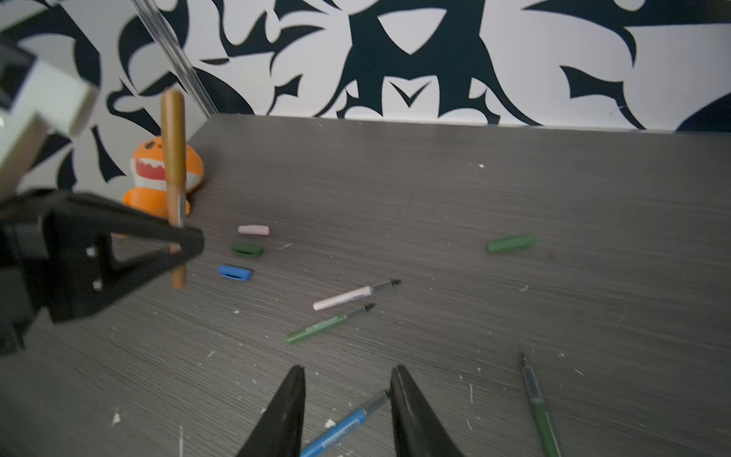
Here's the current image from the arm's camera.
A curtain is lowered over the photo from its top edge. Which of the pink cap located at 244,229 or the green pen located at 300,335 gets covered first? The pink cap
If the two objects switched spots, which would shift right in the camera's view, the blue cap located at 237,273 or the white-pink pen located at 366,291? The blue cap
If some code reports x(the blue cap located at 237,273) > x(the white-pink pen located at 366,291) for this photo, which way across the image, left or right, does its x-axis run? Left
If the gripper visits the green pen located at 300,335 and then comes home, is the outward part of the trip rightward as seen from the wrist camera? No
